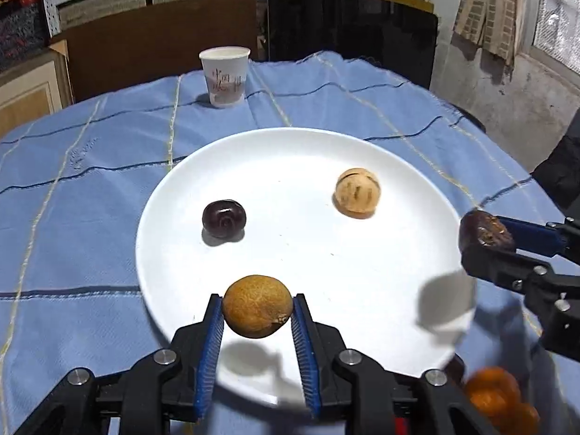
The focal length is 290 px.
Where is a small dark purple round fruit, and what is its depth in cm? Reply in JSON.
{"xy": [223, 219], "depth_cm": 20.6}
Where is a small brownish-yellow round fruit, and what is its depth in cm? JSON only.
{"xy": [256, 306], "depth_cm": 10.8}
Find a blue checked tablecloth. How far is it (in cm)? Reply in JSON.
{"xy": [73, 214], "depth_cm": 25.4}
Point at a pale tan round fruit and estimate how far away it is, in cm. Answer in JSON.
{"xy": [357, 193], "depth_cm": 22.6}
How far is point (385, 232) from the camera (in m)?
0.229
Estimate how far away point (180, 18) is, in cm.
91.3
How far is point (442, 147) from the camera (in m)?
0.317
